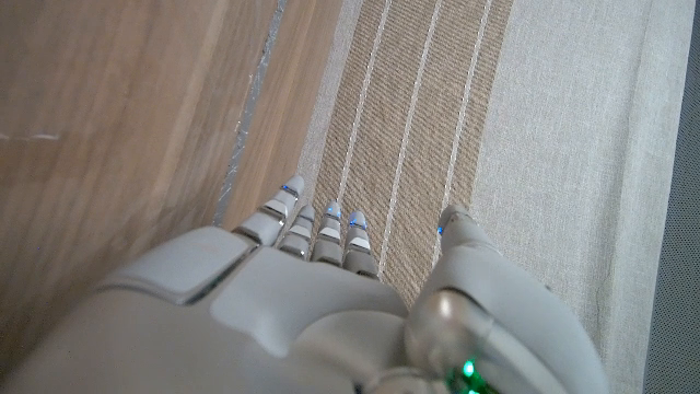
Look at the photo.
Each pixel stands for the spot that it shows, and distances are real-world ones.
* **d(point (209,78), point (156,15)):** 4.8 centimetres
* **d(point (165,124), point (392,129)):** 43.0 centimetres
* **d(point (74,36), point (540,206)):** 66.3 centimetres
* **nearest pick (point (156,15), point (209,78)):** Point (156,15)
* **point (540,206) depth value:** 52.0 centimetres
* **depth reading for point (74,36):** 8.6 centimetres
* **point (392,129) z-depth:** 51.0 centimetres
* **depth to point (165,124):** 13.6 centimetres
